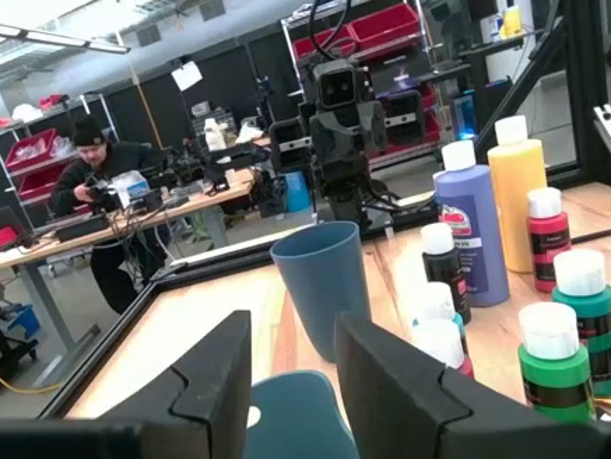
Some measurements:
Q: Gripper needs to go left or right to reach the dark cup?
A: right
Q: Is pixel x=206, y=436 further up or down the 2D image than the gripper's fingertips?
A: Down
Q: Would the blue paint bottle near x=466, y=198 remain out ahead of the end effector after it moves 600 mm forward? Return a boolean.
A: False
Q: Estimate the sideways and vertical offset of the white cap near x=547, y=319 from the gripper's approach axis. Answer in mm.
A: right 155 / down 65
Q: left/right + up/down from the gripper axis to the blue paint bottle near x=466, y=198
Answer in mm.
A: right 187 / down 38
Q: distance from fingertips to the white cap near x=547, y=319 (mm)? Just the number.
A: 212
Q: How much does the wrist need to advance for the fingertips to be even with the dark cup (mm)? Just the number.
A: 279
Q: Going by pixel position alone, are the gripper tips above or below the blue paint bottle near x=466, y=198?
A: Below
